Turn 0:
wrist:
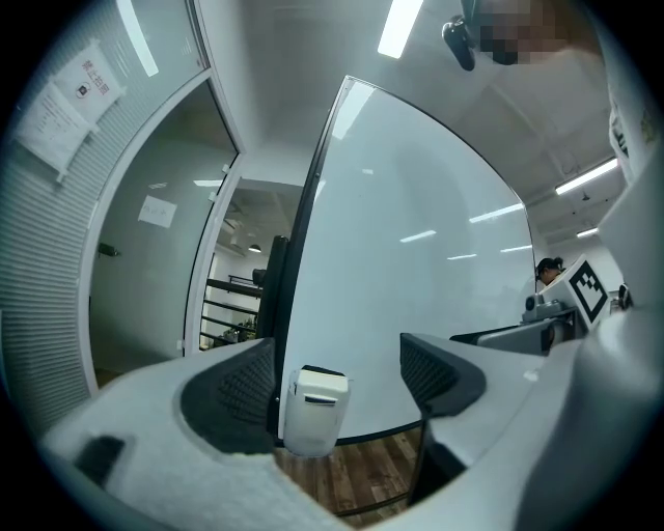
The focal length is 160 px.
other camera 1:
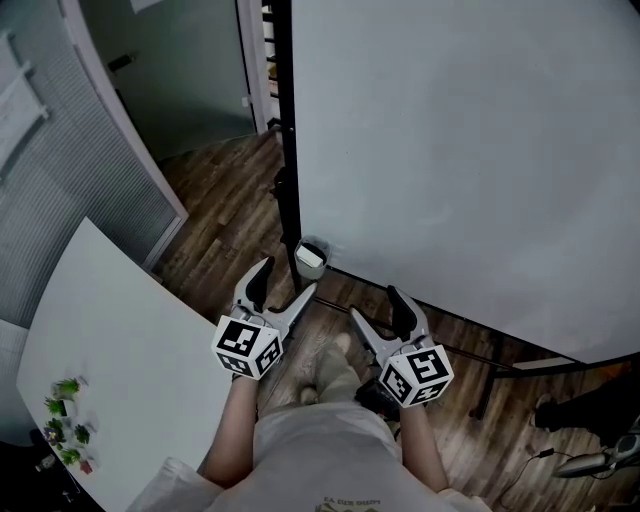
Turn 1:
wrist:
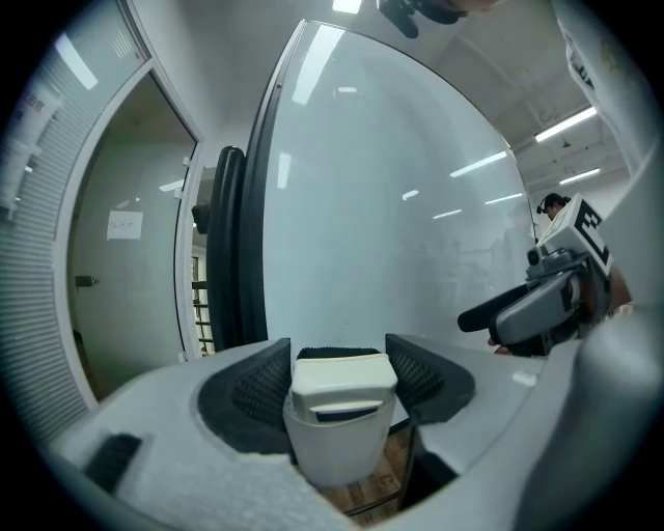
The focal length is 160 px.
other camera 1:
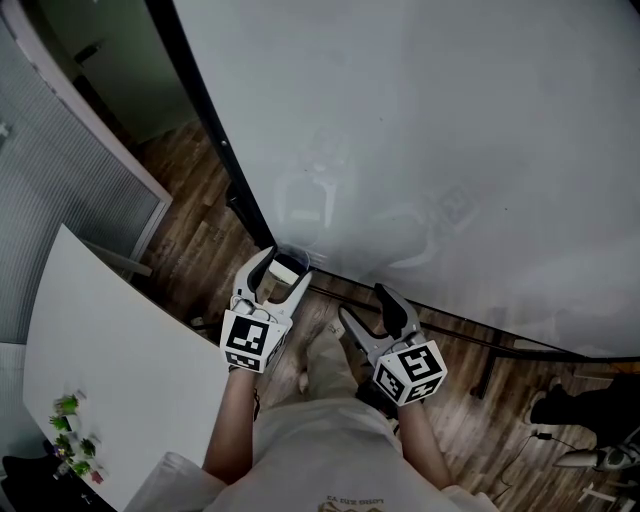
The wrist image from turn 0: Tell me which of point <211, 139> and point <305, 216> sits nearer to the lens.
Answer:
Point <305, 216>.
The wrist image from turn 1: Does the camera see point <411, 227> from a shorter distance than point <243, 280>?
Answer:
No.
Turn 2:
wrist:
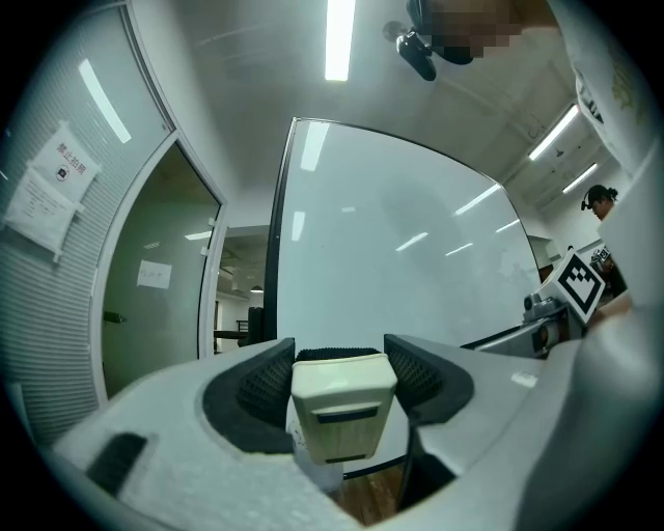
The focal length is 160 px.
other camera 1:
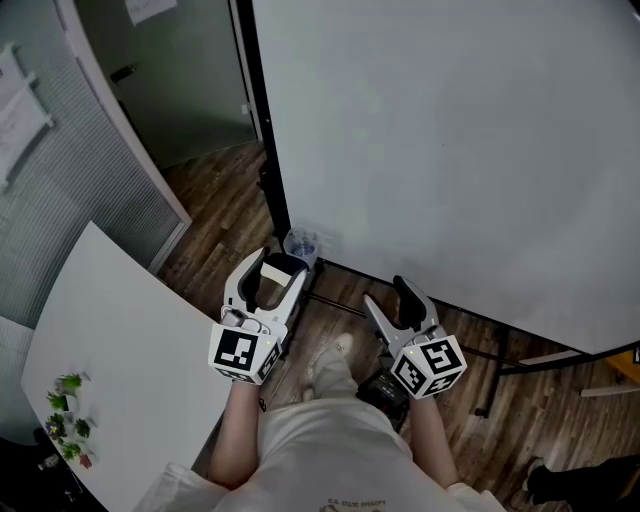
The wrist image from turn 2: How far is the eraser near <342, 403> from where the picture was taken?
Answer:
Approx. 57 mm.
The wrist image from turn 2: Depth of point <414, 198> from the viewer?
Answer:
Approx. 349 mm.
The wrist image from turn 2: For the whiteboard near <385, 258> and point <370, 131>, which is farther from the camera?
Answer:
Point <370, 131>.
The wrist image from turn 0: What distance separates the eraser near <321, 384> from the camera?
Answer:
Approx. 132 mm.
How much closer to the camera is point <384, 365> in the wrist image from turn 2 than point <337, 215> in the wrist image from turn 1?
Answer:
63 mm.
